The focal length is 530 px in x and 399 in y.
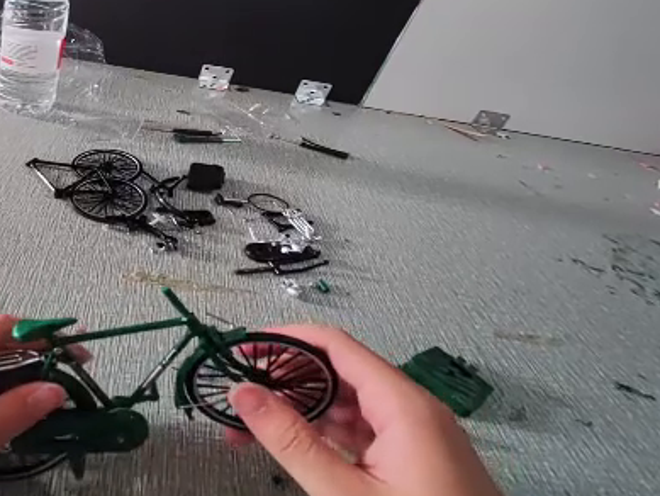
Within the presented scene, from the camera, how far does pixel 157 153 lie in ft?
1.67

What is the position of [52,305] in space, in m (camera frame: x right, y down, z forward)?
(-0.173, 0.054, 0.334)

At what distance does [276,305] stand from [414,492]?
185 millimetres

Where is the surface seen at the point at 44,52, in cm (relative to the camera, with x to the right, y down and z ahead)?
(-27.2, -24.2, 43.3)

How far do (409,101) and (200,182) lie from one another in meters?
0.49

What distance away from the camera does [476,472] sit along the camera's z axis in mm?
267

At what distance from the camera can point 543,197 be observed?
0.75m

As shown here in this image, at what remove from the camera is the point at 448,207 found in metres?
0.63

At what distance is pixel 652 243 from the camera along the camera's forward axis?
736 mm

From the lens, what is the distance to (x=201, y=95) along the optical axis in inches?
26.48

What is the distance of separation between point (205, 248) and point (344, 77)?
19.55 inches

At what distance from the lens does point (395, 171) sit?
66.4 centimetres

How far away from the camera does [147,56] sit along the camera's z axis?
668 mm

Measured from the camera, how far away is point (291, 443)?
0.829 feet

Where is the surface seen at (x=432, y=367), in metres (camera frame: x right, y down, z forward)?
(0.056, 0.091, 0.413)
